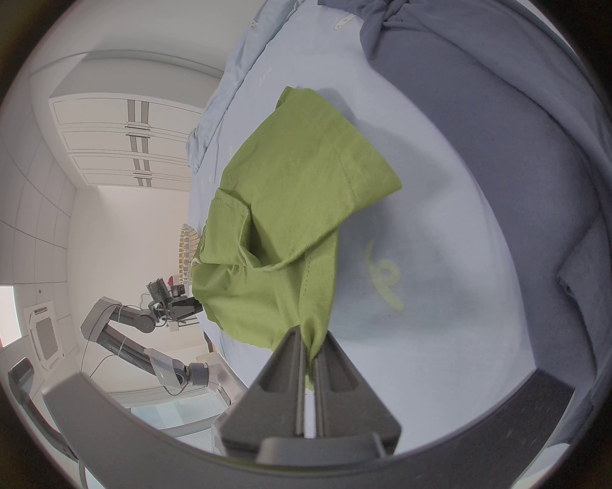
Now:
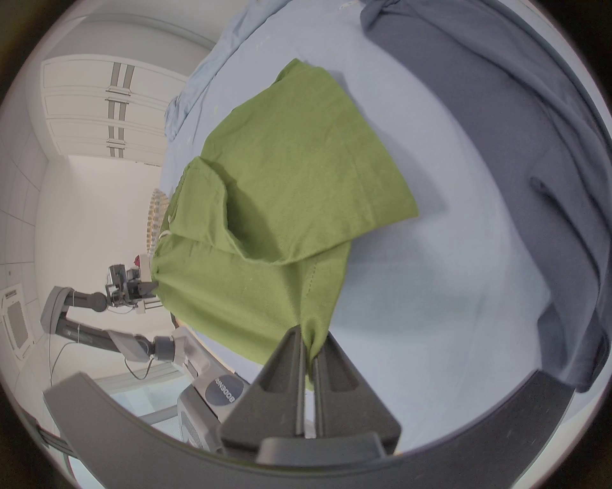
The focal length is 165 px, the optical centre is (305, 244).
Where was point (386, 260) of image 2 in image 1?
[399, 351]
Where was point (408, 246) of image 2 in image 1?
[421, 342]
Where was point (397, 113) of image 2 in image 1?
[419, 186]
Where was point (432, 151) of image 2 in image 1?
[458, 242]
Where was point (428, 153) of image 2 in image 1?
[453, 245]
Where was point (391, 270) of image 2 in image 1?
[403, 359]
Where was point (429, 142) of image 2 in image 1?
[456, 230]
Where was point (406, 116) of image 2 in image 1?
[430, 192]
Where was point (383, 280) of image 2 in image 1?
[395, 366]
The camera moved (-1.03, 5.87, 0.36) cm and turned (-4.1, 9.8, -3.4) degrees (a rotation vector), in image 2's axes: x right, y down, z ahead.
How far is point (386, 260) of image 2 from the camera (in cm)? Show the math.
Same point in image 1: (399, 351)
Lens distortion: too large to triangulate
Estimated depth ≈ 10.3 cm
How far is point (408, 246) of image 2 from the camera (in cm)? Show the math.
Same point in image 1: (421, 342)
Lens distortion: too large to triangulate
Estimated depth ≈ 9.5 cm
